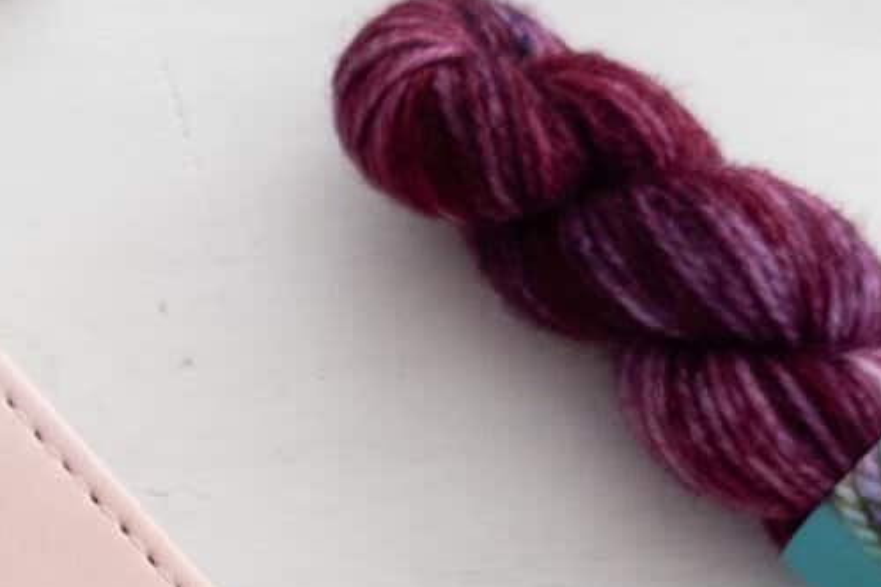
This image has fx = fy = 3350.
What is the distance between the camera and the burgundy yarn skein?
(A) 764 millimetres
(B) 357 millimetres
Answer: (B) 357 millimetres
